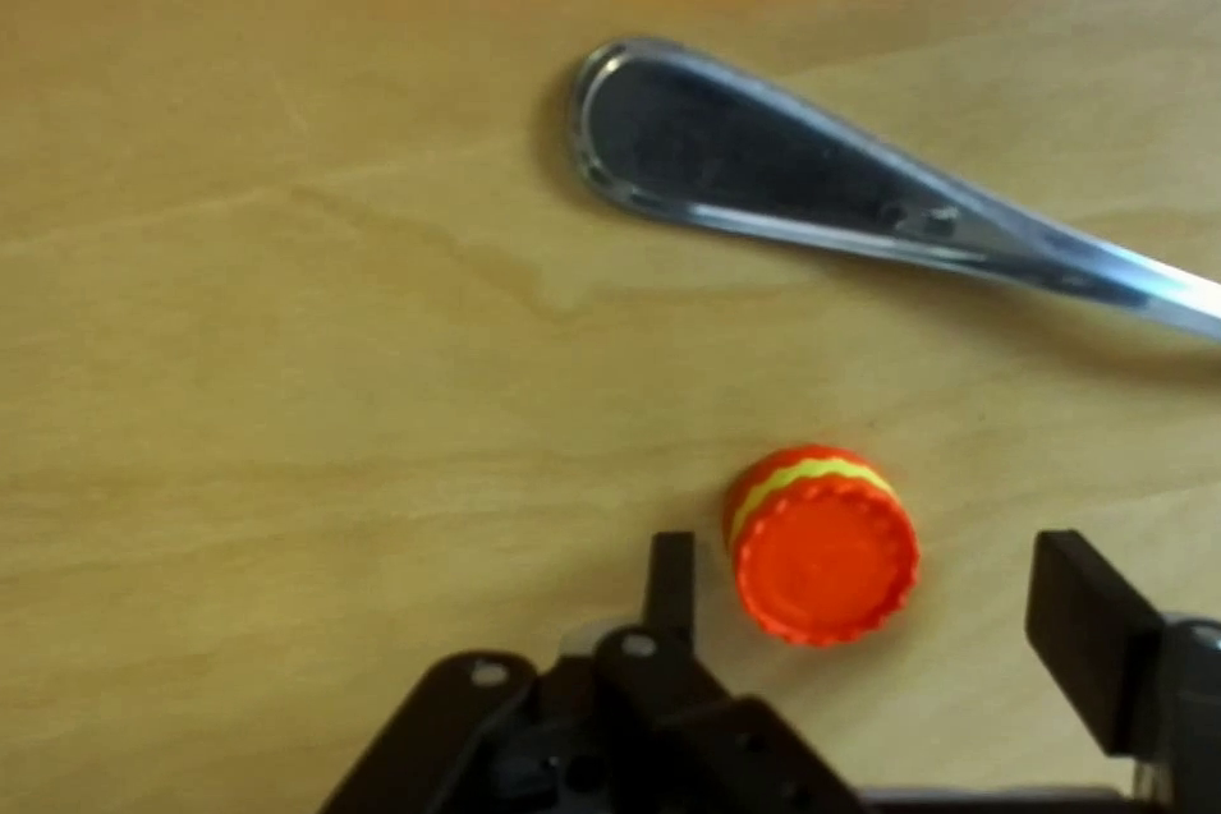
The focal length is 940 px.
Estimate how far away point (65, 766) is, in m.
0.18
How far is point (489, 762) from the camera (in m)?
0.10
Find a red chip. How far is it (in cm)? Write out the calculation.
Location: (830, 562)
Endpoints: (799, 446), (845, 642)
Size in pixels = √((845 − 799)² + (642 − 446)²) = 201 px
True size ≈ 3.5 cm
Depth = focal length × true size / size in pixels = 940 × 3.5 / 201 = 16.4 cm
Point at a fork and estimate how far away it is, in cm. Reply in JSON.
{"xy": [963, 237], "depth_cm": 14.8}
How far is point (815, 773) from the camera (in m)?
0.09
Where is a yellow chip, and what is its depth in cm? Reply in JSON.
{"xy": [830, 470], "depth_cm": 15.7}
